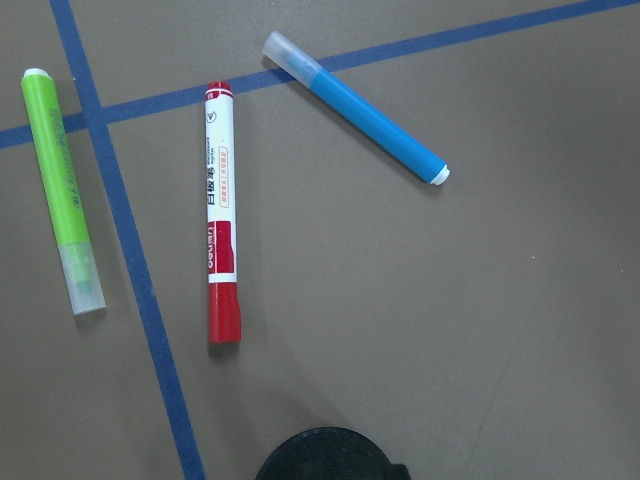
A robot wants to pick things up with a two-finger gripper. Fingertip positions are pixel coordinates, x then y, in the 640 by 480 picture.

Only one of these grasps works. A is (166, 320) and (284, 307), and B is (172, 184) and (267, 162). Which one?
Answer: B

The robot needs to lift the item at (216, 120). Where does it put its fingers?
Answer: [[187, 210], [255, 209]]

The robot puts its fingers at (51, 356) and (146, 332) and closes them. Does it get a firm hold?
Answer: No

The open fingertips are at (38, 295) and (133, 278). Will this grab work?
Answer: No

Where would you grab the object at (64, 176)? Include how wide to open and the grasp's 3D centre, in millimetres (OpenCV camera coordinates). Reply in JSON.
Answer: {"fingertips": [[26, 198], [100, 182]], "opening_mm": 38, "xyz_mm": [-137, -28, 248]}

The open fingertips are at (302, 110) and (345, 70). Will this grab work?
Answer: Yes

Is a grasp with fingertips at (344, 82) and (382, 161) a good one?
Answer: No

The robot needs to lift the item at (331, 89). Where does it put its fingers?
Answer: [[337, 136], [372, 93]]

